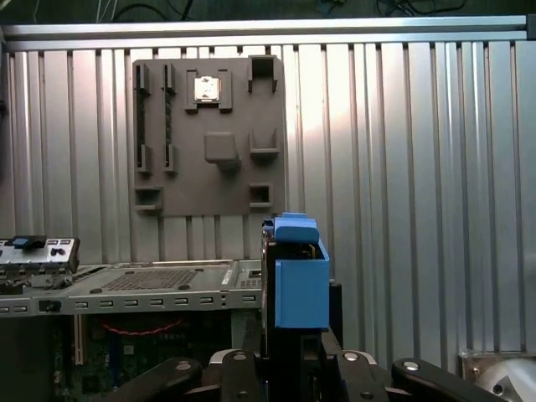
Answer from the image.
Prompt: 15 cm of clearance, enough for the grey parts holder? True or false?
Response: False

